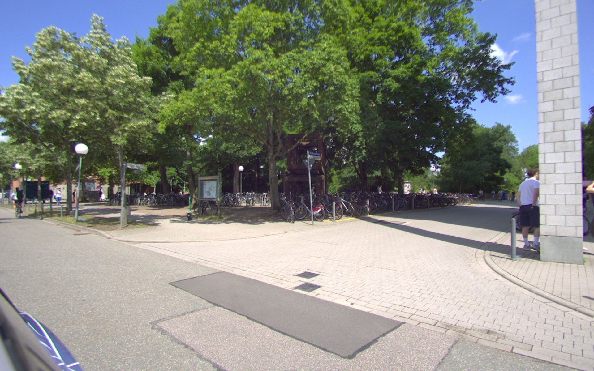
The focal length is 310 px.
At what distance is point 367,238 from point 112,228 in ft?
34.9

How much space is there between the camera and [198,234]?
11310 millimetres

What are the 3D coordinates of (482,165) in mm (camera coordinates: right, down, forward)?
(29243, -2818, 47563)

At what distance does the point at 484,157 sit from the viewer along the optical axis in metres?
48.4

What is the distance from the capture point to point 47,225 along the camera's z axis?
16.5 m

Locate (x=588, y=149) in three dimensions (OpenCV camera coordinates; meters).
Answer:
(5.45, -0.63, 5.69)

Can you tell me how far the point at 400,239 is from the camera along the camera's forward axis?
9.50 meters

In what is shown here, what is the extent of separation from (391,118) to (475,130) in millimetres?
8910

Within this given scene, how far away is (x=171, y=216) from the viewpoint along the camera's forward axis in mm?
19727

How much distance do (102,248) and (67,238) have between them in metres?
3.74

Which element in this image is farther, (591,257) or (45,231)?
(45,231)

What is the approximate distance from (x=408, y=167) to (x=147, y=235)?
14.9 metres

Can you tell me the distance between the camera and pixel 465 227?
473 inches

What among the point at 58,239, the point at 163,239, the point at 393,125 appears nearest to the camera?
the point at 163,239

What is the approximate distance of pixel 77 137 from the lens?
1739 cm

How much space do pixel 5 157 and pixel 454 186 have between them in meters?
60.5

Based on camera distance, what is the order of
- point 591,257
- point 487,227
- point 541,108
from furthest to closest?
1. point 487,227
2. point 541,108
3. point 591,257

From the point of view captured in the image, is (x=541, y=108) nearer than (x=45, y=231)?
Yes

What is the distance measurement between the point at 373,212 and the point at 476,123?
14.9 meters

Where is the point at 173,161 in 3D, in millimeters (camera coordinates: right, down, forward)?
(-8530, -1607, 22047)

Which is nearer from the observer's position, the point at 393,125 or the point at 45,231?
the point at 45,231

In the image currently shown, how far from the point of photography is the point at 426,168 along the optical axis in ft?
70.3

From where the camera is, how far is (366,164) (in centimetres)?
1906
